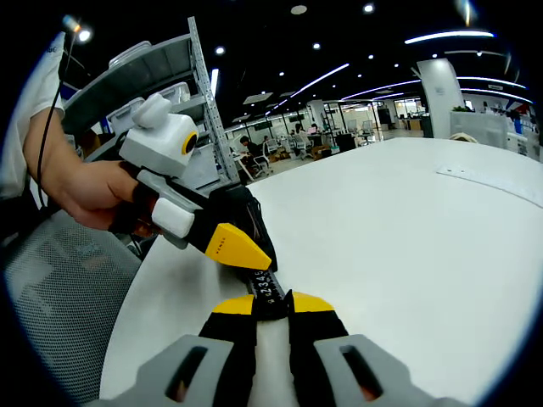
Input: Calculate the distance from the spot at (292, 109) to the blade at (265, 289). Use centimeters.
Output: 600.7 centimeters
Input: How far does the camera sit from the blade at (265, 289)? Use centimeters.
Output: 12.9 centimeters
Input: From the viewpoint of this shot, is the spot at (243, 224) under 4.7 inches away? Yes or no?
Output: No
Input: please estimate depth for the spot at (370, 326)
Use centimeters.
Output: 8.3 centimeters
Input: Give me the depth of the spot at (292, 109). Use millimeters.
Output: 5126 millimeters
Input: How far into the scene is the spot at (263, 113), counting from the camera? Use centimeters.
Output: 515.4 centimeters
